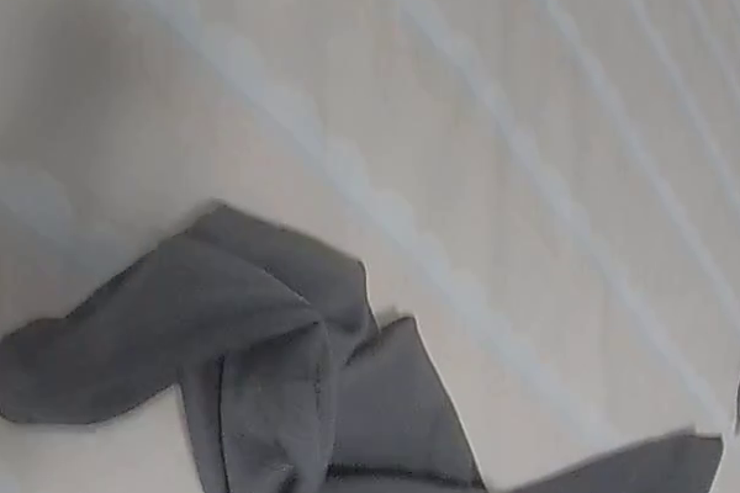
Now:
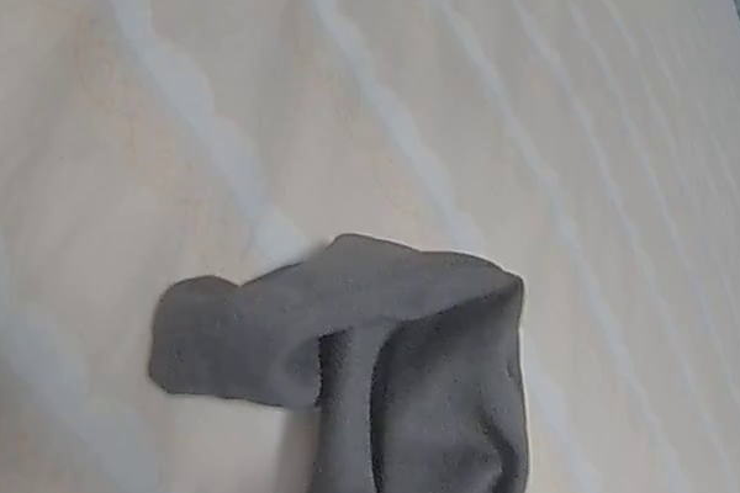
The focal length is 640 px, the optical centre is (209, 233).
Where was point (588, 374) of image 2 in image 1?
[519, 248]
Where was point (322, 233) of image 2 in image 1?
[157, 224]
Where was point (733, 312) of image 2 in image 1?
[737, 102]
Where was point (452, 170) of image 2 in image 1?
[316, 92]
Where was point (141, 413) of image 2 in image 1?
out of view
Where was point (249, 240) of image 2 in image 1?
[68, 269]
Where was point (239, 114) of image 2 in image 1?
[29, 143]
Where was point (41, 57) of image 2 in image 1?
out of view
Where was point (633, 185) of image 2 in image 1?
[594, 3]
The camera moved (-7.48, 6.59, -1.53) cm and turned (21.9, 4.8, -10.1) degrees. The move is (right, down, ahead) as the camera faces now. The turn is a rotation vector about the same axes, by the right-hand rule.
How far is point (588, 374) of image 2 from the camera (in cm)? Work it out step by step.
Match in image 1: (519, 248)
Lens distortion: too large to triangulate
Depth ≈ 27.7 cm
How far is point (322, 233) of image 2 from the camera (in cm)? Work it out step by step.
Match in image 1: (157, 224)
Lens distortion: small
With the camera's turn undone = (157, 224) rotated by (-21.9, -4.8, 10.1) degrees = (76, 465)
Shift in x = 76 - 322 = -246 px
Pixels from centre = 76 - 209 = -133 px
Depth = (focal length * move right - pixels from centre * move ahead) / shift = (640 * (-7.48) - (-133) * (-1.53)) / (-246) = (-4787.2 - 203.49) / (-246) = -4990.69 / (-246) = 20.3 cm
